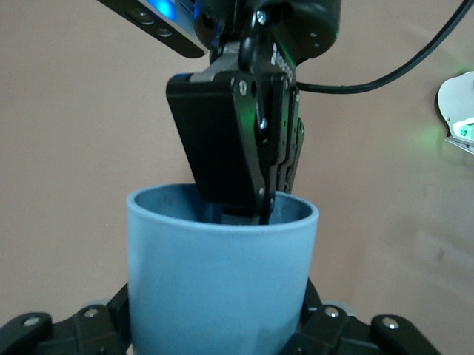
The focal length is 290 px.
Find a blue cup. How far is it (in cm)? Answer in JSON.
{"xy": [216, 288], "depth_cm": 8.8}
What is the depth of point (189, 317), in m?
0.090
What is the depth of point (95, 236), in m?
0.491
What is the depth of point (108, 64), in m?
0.543
